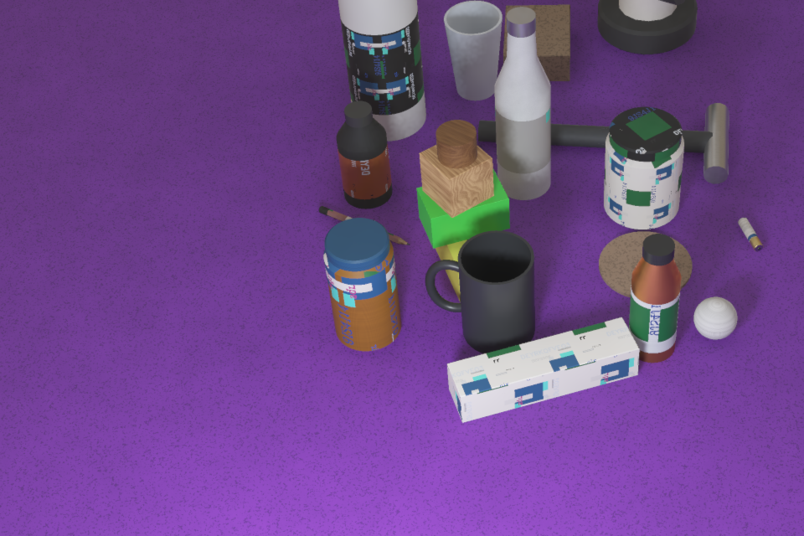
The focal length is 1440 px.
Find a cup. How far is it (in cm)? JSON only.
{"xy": [474, 47], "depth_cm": 167.8}
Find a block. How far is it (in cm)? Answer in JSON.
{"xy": [456, 182], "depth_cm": 143.7}
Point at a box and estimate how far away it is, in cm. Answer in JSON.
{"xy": [543, 369], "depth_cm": 138.9}
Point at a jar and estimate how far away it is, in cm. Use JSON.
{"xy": [643, 167], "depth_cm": 149.9}
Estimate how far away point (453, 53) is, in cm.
170.3
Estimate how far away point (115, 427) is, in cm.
143.2
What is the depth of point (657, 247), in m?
1.349
